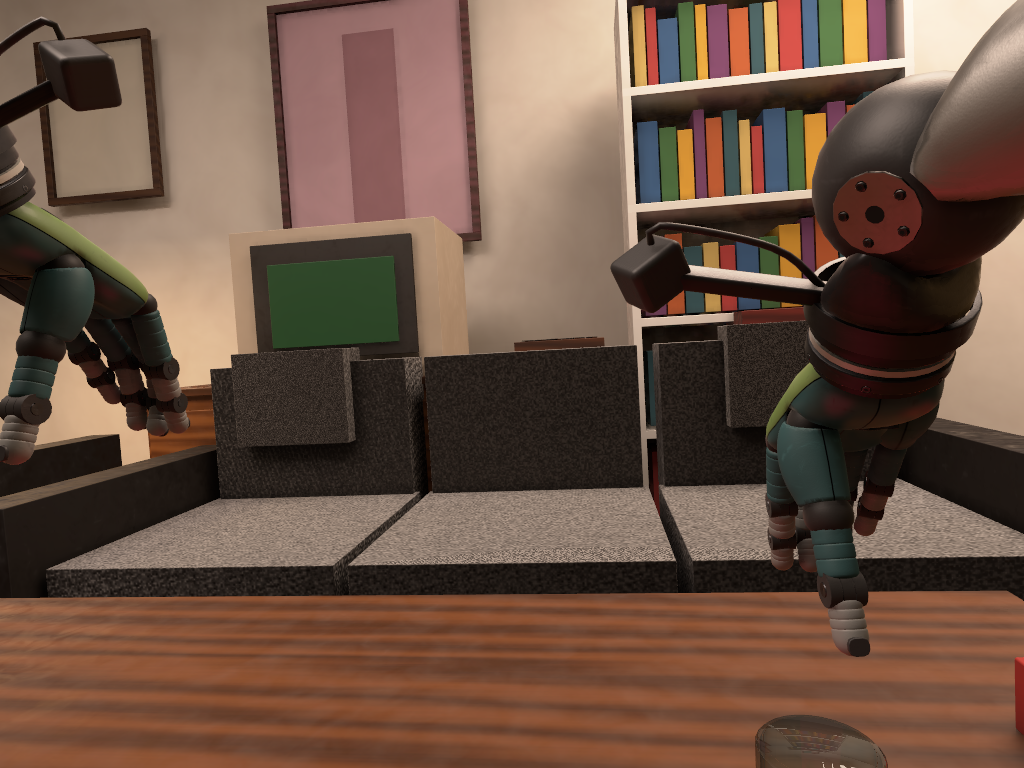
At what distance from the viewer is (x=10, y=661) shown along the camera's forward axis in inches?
29.76

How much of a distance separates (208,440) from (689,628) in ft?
6.348

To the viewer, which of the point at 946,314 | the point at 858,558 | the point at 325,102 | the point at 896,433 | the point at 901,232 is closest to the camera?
the point at 901,232

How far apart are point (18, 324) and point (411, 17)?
97.45 inches

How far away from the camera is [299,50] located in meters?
2.952

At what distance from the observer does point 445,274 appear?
2.239 meters

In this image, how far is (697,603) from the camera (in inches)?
31.86

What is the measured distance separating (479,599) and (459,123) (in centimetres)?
248.7

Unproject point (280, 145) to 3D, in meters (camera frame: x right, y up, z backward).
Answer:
(-1.060, 1.092, -2.972)

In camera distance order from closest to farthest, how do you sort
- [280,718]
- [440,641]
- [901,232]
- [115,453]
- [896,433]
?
[901,232] → [896,433] → [280,718] → [440,641] → [115,453]

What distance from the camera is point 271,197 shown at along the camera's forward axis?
121.10 inches

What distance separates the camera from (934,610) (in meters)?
0.751

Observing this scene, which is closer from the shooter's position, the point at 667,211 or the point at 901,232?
the point at 901,232

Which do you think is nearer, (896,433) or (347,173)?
(896,433)

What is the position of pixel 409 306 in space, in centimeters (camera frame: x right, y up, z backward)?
(-33.7, 25.5, -213.3)

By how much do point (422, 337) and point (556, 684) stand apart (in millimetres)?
1616

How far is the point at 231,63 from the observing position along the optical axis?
10.041 ft

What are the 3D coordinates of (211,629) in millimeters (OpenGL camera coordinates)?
(-377, -308, -815)

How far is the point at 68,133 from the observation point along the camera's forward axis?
3.120m

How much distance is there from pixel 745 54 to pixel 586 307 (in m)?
1.145

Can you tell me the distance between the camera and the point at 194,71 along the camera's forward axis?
3086mm

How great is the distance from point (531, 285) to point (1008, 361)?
6.662ft

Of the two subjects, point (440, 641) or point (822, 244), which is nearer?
point (440, 641)
